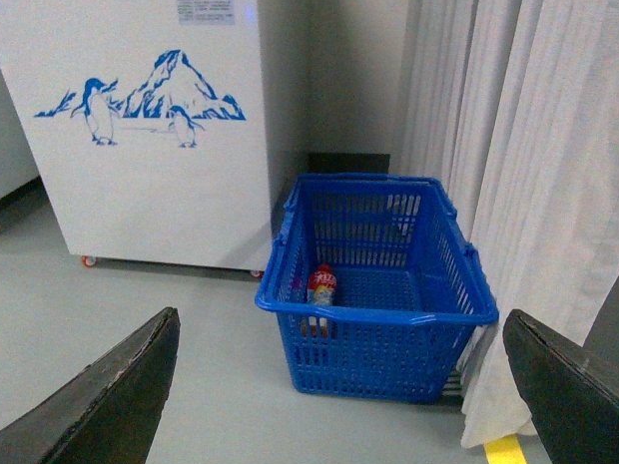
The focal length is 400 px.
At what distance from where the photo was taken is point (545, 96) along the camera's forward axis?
0.418 meters

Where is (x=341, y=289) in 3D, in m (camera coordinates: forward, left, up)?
(0.912, -0.074, -0.133)

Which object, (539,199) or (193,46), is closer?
(539,199)

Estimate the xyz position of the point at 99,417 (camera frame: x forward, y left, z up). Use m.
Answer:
(0.068, 0.036, -0.032)

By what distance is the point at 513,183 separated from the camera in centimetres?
48.4

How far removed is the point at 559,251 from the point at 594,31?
0.221 metres

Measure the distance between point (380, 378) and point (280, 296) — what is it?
0.714ft

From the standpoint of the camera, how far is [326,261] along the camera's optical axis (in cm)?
98.0

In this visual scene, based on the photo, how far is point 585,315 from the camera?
46.7 cm

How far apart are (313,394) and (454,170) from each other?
49.8 cm

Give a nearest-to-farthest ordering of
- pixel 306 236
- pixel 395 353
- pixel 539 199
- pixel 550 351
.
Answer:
pixel 550 351 → pixel 539 199 → pixel 395 353 → pixel 306 236

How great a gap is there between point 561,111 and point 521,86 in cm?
11.2

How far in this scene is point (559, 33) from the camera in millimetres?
387

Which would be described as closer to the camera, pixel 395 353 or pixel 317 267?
pixel 395 353

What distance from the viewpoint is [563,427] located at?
3.20 inches

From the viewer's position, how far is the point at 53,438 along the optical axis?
0.198 ft

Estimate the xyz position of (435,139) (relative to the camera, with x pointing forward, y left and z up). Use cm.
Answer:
(92.8, -29.4, 21.6)

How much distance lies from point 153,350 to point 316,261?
90.2 cm

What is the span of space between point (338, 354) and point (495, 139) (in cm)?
39.7

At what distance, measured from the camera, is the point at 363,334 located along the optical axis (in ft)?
1.976

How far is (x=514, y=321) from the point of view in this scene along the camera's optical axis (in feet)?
0.313

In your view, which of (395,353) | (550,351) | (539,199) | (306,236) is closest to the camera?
(550,351)

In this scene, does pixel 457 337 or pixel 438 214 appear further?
pixel 438 214
